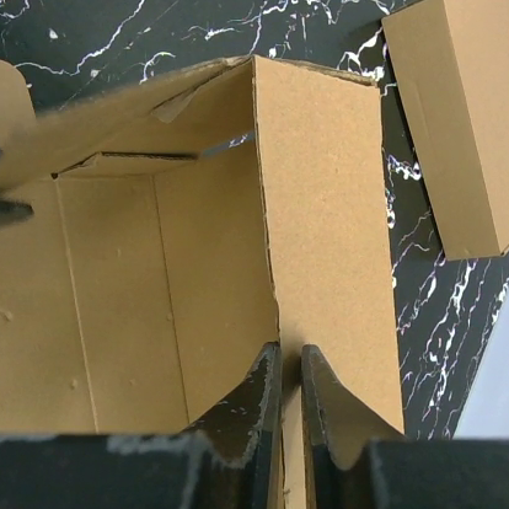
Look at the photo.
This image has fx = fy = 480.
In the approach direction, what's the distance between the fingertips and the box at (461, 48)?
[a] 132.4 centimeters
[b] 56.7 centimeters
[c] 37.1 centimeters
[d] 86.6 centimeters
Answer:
[c] 37.1 centimeters
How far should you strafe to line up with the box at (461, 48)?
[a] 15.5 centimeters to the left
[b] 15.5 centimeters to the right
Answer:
[b] 15.5 centimeters to the right
